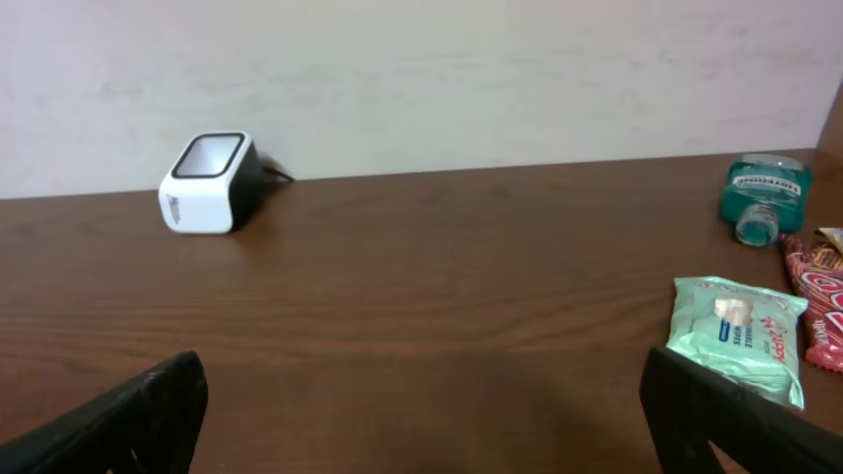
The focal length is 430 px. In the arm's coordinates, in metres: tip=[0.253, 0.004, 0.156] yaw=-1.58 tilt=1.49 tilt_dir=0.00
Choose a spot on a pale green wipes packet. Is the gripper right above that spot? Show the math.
Pale green wipes packet: at (738, 337)
Going straight down, the gripper lands: below the picture
Gap right in the picture ≈ 0.193 m
Gap up in the picture ≈ 0.140 m
Picture right, in the arm's axes = (cos(yaw), sin(yaw)) = (cos(-1.58), sin(-1.58)) = (-0.009, -1.000)
Picture up, in the arm's axes = (-sin(yaw), cos(yaw)) = (1.000, -0.009)
Move = gap right * picture right + gap up * picture up = 0.193 * (-0.009, -1.000) + 0.140 * (1.000, -0.009) = (0.138, -0.194) m
New position = tip + move = (0.253, 0.004) + (0.138, -0.194) = (0.391, -0.190) m
Distance to move = sqrt(0.138^2 + (-0.194)^2) = 0.238 m
Lined up (within 0.02 m)? 0.238 >= 0.02, so no
